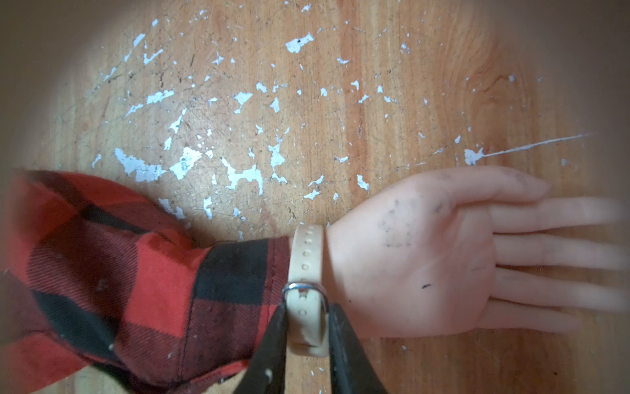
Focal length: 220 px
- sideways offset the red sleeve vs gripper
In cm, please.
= left: 7
